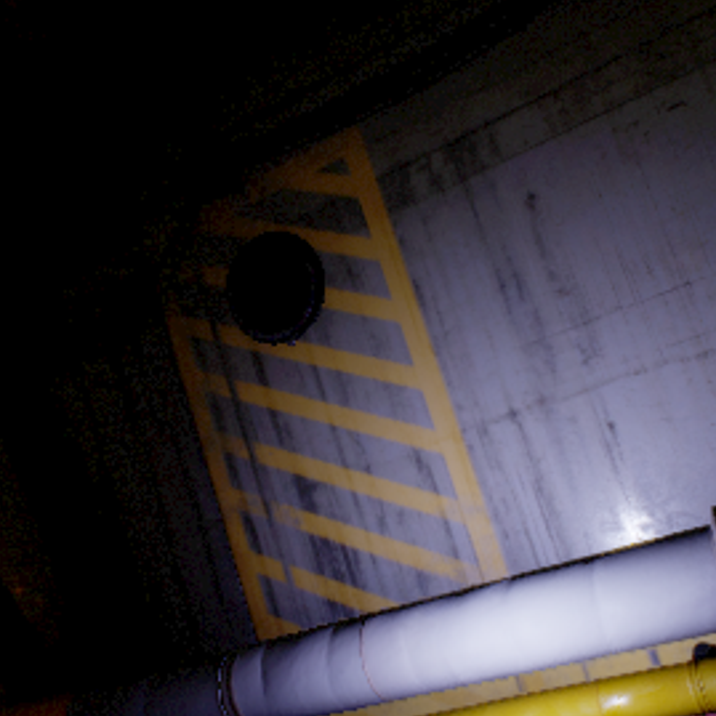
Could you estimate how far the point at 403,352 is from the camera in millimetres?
5924

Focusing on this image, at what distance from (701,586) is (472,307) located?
2.43 meters

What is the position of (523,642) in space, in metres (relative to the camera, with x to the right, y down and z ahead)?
(0.85, 1.45, 4.28)

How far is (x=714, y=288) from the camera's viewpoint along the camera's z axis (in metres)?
5.01

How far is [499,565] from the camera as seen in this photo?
5595mm

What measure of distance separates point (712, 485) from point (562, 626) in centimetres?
149

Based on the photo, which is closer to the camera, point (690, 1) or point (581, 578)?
point (581, 578)

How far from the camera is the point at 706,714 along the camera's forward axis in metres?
4.28

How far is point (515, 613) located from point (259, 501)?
2.64 meters

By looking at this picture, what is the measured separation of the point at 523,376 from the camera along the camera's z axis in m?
5.54

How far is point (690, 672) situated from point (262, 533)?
10.9 feet

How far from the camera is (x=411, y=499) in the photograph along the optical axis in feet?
19.3

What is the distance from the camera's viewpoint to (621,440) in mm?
5246

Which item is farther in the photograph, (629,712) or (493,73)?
(493,73)

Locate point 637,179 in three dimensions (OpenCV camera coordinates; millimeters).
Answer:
(1737, -1094, 5227)

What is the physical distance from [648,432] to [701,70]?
220cm

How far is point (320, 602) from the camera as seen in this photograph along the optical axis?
20.3 feet

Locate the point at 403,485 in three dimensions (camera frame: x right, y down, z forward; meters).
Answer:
(0.33, 0.90, 5.91)

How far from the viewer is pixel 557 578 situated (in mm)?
4300

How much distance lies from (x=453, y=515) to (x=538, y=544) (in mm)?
606

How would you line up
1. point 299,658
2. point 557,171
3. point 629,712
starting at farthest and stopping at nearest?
point 557,171
point 299,658
point 629,712

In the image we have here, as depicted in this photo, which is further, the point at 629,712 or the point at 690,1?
the point at 690,1

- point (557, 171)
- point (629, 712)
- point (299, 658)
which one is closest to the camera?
point (629, 712)
